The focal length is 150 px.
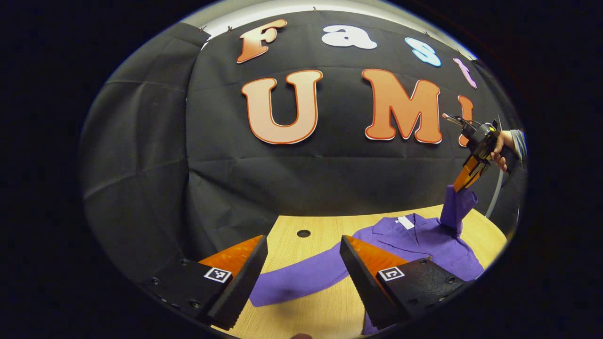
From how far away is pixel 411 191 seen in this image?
57.4 centimetres

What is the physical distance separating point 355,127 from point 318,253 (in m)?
0.501

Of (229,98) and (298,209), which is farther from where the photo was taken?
(298,209)

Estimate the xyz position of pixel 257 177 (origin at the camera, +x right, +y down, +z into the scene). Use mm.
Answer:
(-191, 15, 638)

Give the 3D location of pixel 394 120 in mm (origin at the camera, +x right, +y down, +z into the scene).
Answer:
(337, -226, 441)

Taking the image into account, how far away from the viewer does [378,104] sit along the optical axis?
0.427 metres

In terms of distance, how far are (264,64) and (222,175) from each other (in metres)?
0.592

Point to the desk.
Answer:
(320, 226)

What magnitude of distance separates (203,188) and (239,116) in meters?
0.427

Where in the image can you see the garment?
(424, 242)

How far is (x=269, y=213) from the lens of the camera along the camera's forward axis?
73.3 cm

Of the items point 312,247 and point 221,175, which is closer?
point 312,247

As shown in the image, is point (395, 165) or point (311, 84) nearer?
point (311, 84)

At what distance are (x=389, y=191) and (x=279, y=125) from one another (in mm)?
562

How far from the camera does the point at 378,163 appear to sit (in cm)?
53.8

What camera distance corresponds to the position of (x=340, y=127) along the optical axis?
0.502m

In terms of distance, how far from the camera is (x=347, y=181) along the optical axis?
599 mm

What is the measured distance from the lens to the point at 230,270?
0.244 feet

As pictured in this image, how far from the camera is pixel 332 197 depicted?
0.645 m
